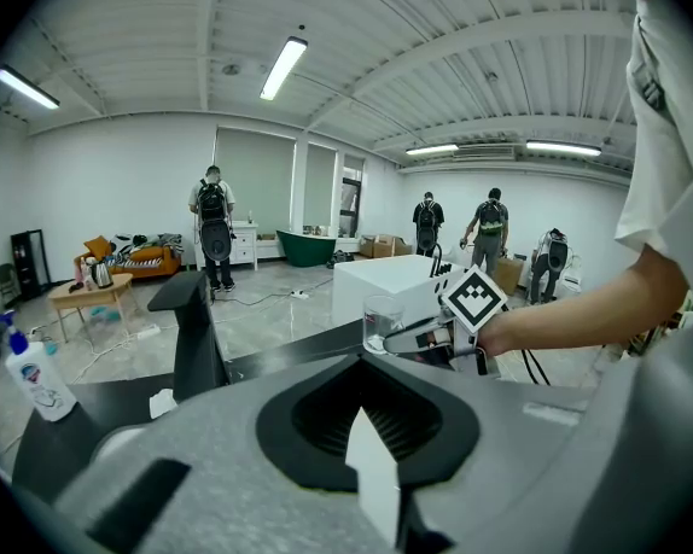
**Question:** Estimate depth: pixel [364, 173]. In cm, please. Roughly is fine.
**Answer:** 426 centimeters.

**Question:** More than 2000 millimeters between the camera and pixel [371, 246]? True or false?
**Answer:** True.

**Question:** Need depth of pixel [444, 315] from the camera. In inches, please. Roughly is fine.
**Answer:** 10 inches.

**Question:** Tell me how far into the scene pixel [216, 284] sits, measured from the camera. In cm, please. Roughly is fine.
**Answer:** 212 centimeters.

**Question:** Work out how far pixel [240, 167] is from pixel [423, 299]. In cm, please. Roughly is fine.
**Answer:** 374 centimeters.

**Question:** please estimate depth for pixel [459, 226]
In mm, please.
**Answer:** 3854 millimeters.

